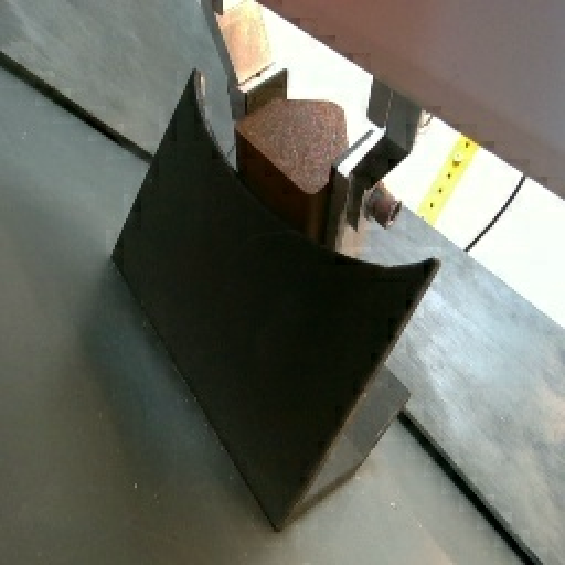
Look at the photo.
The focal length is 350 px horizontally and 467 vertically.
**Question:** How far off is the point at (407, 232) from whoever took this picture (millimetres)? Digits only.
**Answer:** 427

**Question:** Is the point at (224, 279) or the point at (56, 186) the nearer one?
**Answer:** point at (224, 279)

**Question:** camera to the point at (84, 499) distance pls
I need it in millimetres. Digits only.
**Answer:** 72

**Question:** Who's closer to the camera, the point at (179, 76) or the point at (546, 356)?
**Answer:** point at (546, 356)

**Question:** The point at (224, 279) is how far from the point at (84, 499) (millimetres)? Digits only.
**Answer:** 68

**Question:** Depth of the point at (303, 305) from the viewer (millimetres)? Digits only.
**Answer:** 108

